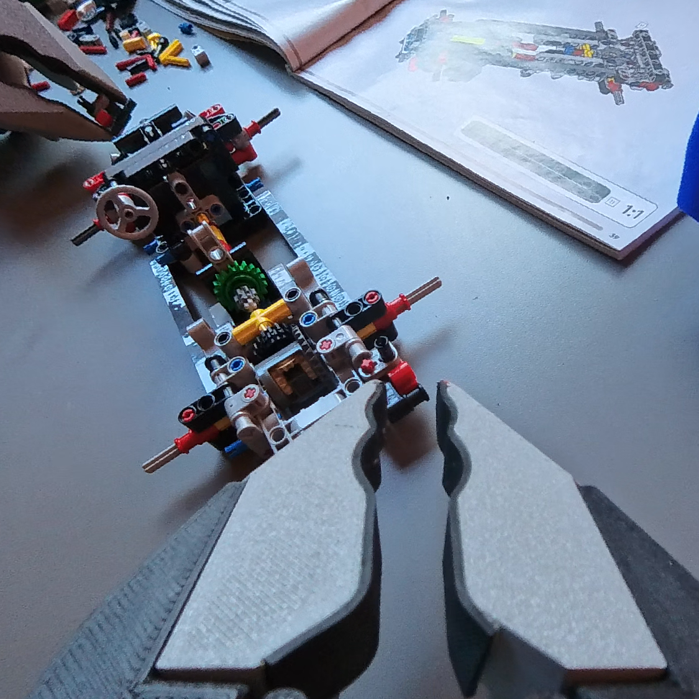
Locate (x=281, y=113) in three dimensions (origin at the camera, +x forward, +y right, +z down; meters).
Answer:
(0.348, -0.037, -0.140)

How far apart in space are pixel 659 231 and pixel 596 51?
0.129 m

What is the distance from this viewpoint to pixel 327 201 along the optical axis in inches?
11.12

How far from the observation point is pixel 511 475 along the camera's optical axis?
92 millimetres

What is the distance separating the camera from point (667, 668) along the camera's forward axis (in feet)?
0.174

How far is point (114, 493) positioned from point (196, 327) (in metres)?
0.078

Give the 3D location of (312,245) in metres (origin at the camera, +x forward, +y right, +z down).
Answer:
(0.266, -0.016, -0.048)

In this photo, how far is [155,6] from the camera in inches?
20.64

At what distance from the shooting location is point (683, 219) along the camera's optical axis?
19.9 centimetres

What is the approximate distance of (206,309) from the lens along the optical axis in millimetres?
255

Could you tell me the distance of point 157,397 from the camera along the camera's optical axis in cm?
23.9

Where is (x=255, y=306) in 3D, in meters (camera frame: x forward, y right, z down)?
(0.216, -0.036, -0.015)

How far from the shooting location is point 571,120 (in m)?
0.250

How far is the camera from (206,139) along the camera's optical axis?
0.263m
